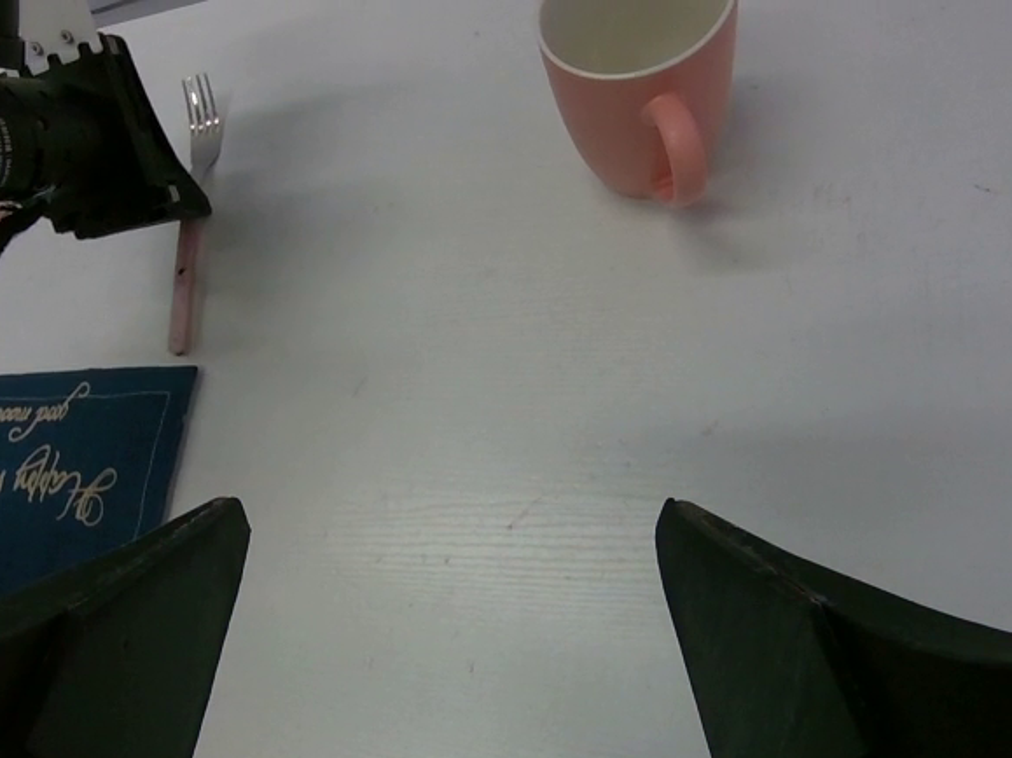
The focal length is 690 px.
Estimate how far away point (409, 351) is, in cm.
38.4
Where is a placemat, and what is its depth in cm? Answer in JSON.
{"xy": [27, 475], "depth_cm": 45.1}
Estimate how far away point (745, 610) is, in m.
0.102
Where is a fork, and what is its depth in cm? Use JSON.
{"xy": [205, 126], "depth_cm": 49.0}
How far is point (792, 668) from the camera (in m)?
0.088
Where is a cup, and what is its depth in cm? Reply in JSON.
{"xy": [645, 82], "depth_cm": 27.2}
